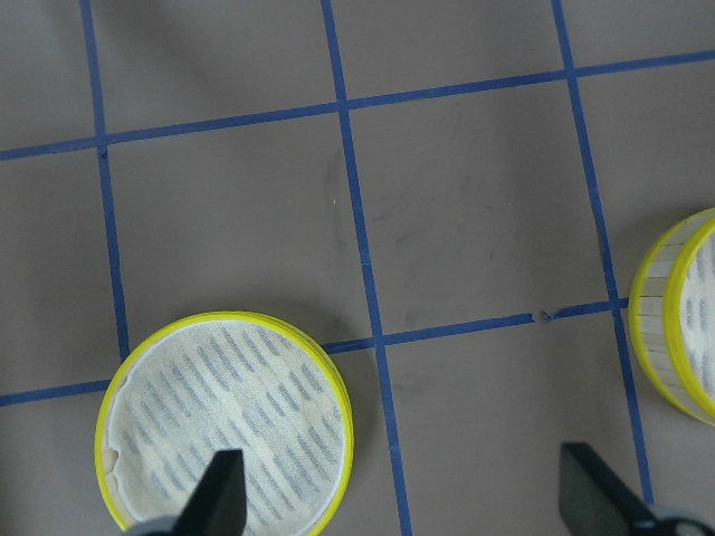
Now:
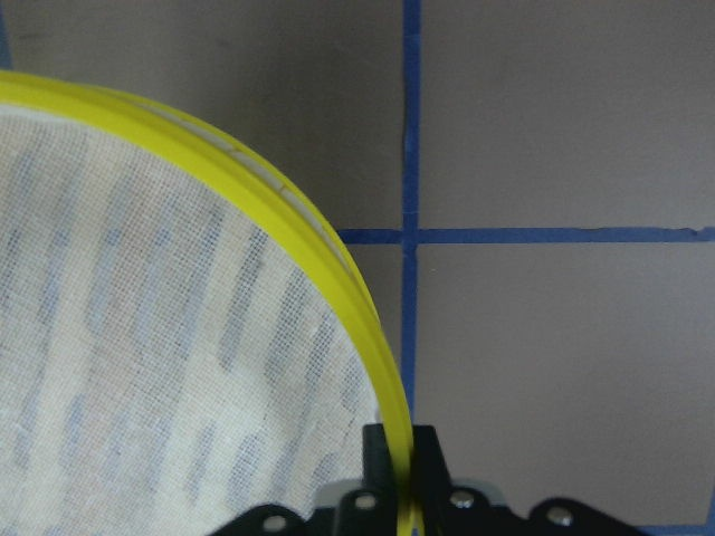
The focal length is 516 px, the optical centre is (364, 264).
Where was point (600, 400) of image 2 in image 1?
out of view
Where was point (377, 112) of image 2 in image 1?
[579, 232]
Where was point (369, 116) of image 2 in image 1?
[575, 235]
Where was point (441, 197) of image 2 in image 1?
[628, 277]
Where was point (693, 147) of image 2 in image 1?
out of view
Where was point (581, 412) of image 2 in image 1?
out of view
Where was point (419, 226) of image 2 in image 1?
[618, 297]
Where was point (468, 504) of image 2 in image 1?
on the gripper
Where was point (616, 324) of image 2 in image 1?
out of view
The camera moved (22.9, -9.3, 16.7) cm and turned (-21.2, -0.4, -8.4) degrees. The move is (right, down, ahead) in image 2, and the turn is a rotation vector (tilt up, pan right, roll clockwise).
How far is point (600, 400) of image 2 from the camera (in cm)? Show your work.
Same point in image 1: out of view, so can't triangulate
Depth ≈ 36.6 cm
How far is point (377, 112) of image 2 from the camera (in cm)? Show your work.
Same point in image 1: (579, 232)
Lens distortion: small
Corrected for the turn = (579, 232) rotated by (21.2, 0.4, 8.4) degrees = (619, 63)
Parallax in x = 619 − 377 = 242 px
Pixels from centre = 619 − 364 = 255 px
Depth = (focal length × move right − pixels from centre × move ahead) ÷ parallax = (516 × 22.9 − 255 × 16.7) ÷ 242 = (11816.4 − 4258.5) ÷ 242 = 7557.9 ÷ 242 = 31.2 cm
